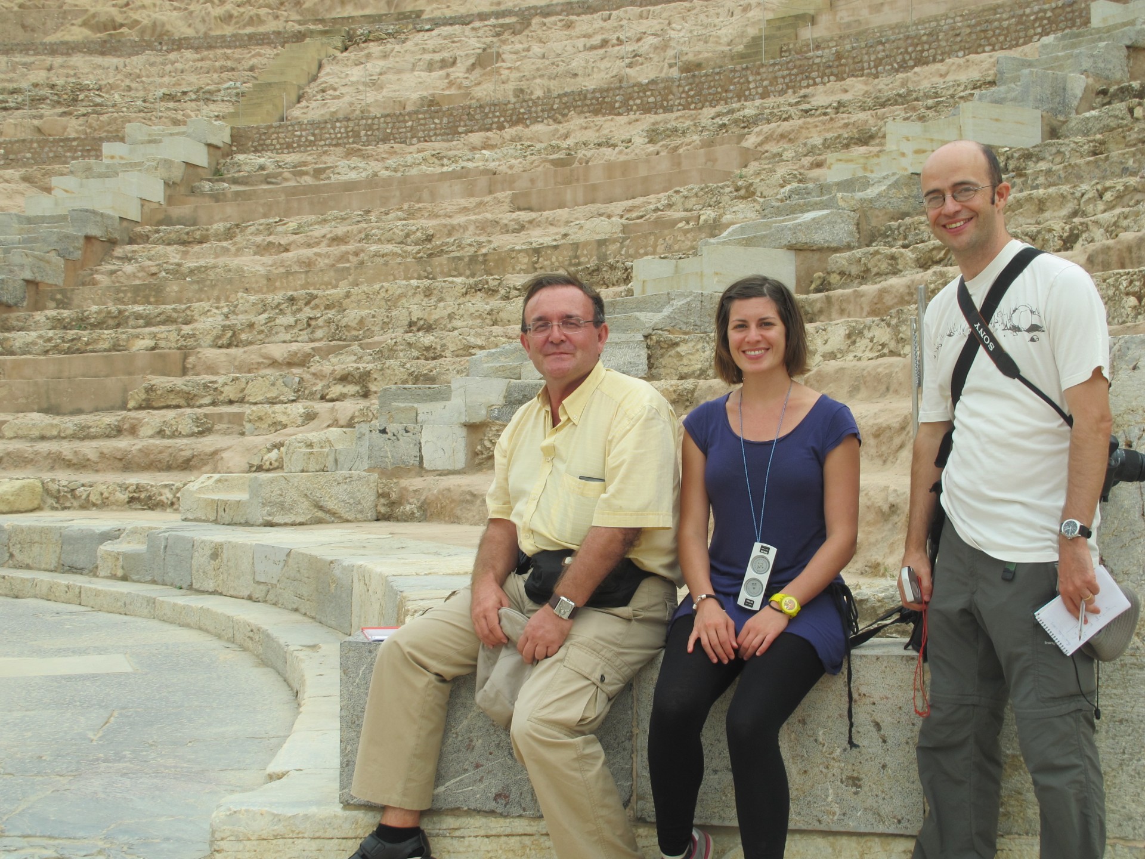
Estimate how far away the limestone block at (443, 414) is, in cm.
796.9
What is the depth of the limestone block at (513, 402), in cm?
786.7
